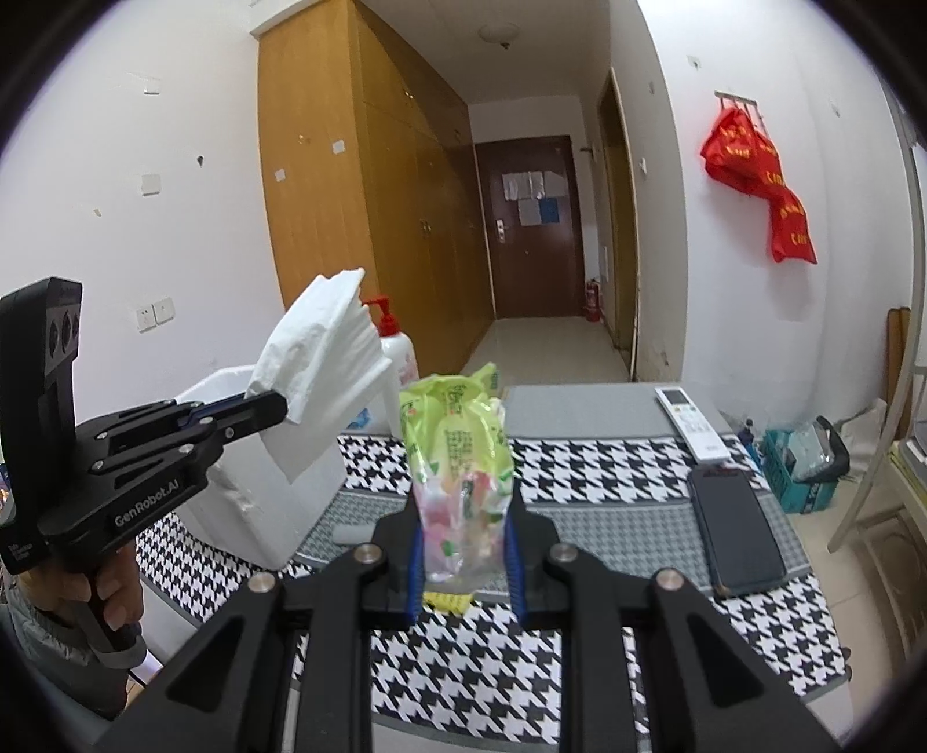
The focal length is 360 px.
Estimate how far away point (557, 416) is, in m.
0.507
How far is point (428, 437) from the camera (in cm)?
11.4
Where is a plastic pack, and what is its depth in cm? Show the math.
Pixel: (457, 445)
Endpoints: (415, 496), (512, 483)
Size in the image = √((512 - 415)² + (496 - 483)²) = 98 px
Real size ≈ 3.0 cm
Depth = focal length · real size / size in the image = 360 · 3.0 / 98 = 11.0 cm
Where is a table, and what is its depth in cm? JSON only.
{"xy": [609, 463], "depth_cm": 39.1}
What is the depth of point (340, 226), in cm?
141.0
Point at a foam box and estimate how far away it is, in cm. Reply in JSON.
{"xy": [232, 503], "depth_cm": 25.1}
